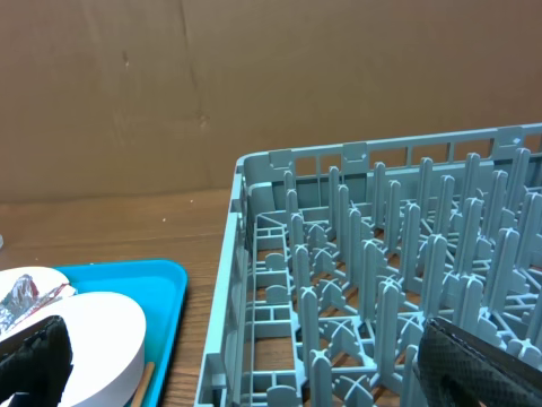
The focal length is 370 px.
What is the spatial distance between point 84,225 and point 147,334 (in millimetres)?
299

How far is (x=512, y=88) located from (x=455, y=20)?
0.13m

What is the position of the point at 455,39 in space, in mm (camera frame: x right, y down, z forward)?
(257, -230, 530)

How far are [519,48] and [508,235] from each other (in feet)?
1.27

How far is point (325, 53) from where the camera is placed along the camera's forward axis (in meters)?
0.54

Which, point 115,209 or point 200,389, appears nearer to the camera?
point 200,389

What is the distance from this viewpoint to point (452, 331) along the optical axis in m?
0.09

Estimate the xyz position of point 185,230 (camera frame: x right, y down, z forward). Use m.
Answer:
(-0.124, 0.038, 0.524)

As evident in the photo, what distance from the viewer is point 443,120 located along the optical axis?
0.58m

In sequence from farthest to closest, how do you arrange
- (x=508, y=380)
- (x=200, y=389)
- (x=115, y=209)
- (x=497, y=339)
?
(x=115, y=209) > (x=497, y=339) > (x=200, y=389) > (x=508, y=380)

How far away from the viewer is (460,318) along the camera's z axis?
0.25 m

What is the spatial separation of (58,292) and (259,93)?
1.279 feet

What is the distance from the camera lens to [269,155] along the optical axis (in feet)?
1.58

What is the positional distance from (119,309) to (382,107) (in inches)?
18.33

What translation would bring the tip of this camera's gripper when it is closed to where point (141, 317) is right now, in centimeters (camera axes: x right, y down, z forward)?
(-10.0, 6.0, 20.2)

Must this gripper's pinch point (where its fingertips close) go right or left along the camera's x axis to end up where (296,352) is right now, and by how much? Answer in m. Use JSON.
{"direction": "right", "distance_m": 0.028}

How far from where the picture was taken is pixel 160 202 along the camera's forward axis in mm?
617

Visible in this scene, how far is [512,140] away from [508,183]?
5.5 centimetres

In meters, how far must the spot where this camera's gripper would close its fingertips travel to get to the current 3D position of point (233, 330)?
0.15

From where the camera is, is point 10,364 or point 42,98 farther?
point 42,98

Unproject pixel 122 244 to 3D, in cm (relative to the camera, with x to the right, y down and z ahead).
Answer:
(-21.0, 5.8, 50.2)

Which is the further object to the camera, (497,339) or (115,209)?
(115,209)

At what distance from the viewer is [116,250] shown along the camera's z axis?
491mm

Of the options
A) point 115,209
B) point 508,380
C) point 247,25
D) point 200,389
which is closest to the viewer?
point 508,380

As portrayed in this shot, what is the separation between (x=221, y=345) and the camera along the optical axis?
20.0 cm

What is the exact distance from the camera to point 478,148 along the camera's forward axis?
502mm

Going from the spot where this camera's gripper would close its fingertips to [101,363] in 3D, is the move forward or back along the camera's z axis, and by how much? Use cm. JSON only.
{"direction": "forward", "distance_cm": 16.2}
